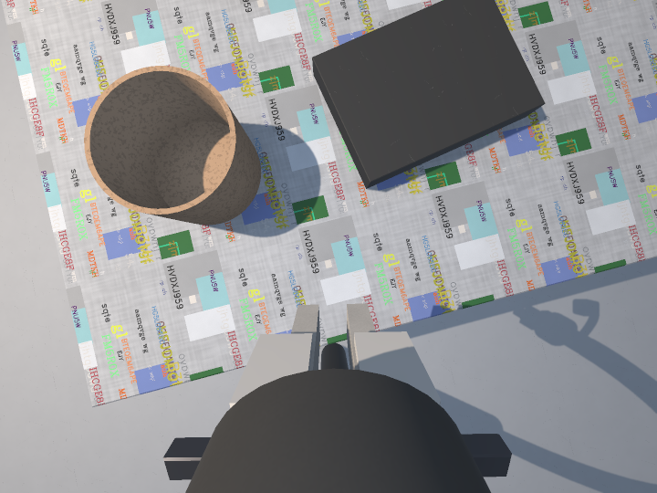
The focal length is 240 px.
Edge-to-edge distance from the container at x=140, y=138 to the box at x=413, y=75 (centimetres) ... 10
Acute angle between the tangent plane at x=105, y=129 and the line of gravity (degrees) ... 0
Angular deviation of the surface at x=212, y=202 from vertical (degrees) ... 0
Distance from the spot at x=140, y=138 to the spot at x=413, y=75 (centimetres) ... 29
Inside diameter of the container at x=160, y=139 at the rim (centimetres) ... 12
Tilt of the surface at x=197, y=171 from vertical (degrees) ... 90
